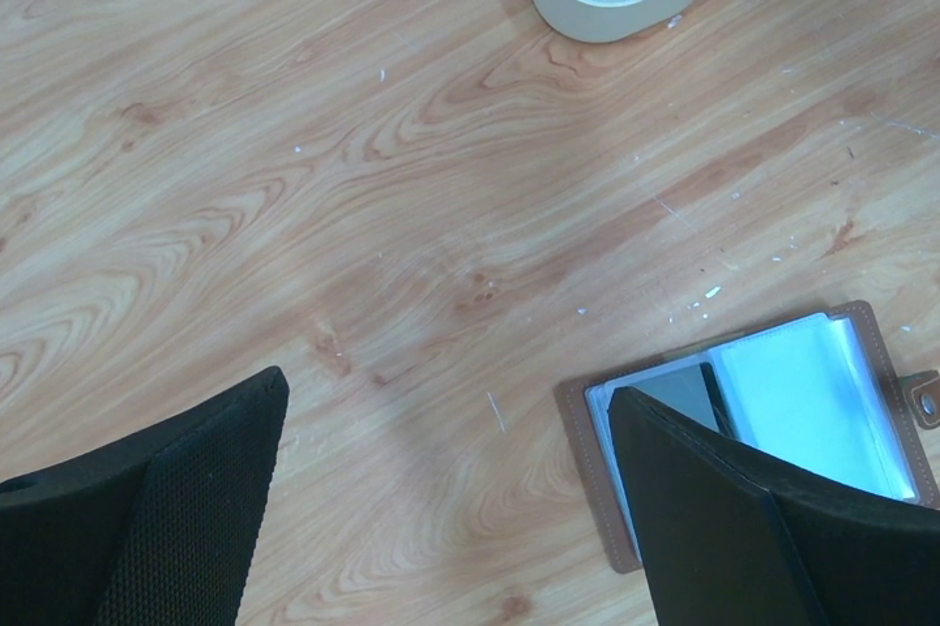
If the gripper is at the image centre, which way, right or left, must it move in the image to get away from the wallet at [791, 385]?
left
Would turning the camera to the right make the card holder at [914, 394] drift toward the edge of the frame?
no
